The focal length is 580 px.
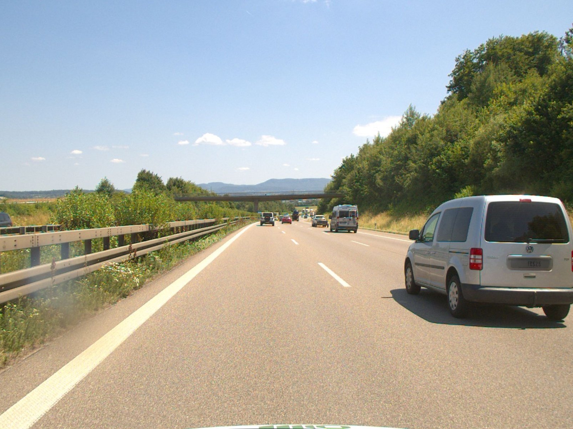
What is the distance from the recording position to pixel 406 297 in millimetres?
10779

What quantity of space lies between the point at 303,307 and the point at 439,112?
70308mm

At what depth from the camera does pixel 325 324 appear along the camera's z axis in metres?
8.00

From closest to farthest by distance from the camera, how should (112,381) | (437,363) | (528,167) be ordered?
1. (112,381)
2. (437,363)
3. (528,167)

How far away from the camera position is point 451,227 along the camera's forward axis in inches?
385

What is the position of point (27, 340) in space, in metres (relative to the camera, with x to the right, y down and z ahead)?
(-2.82, 1.31, 6.25)

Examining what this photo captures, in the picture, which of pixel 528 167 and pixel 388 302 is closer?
pixel 388 302

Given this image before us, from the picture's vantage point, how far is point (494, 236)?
7.39m

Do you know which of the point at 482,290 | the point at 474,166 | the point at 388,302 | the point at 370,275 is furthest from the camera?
the point at 474,166

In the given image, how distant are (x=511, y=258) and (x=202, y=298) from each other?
530cm

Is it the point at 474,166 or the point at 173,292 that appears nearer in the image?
the point at 173,292

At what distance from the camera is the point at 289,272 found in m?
15.2

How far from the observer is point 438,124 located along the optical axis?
75.3 metres

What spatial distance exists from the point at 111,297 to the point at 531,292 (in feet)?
20.9

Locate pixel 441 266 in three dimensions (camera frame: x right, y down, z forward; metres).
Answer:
(2.61, 0.85, 9.85)

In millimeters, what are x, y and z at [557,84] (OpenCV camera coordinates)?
(20383, -9326, 43899)

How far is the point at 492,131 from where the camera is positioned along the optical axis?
54523 millimetres

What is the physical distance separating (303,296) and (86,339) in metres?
4.76

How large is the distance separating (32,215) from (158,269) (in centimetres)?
5869

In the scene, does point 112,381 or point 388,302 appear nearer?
point 112,381

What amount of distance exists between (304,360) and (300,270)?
9875 millimetres

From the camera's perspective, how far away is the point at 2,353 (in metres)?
5.59

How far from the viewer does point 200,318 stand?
8310 mm
